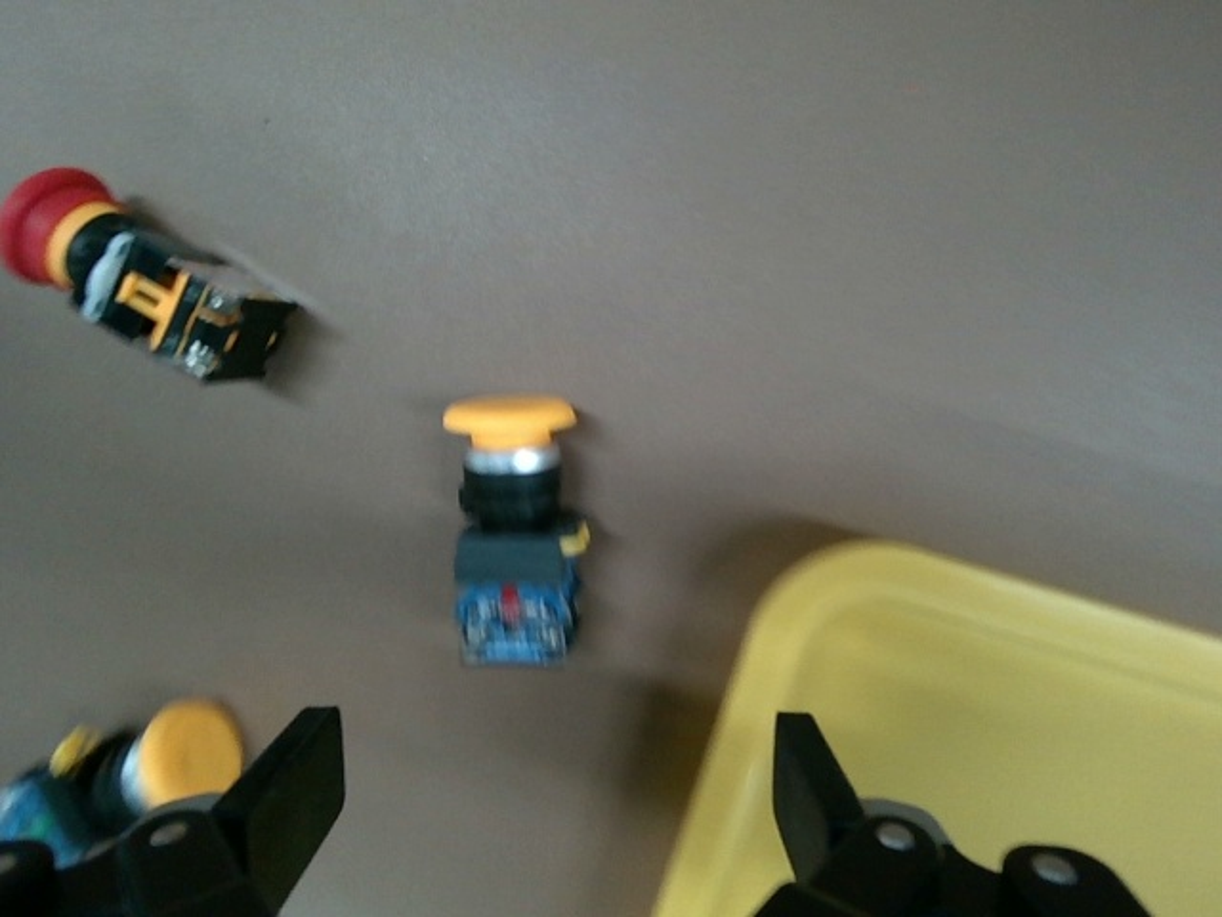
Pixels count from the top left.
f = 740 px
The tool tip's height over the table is 3.3 inches.
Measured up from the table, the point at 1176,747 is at 0.0 inches.
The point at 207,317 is 1.4 inches above the table.
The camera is 9.3 inches above the table.
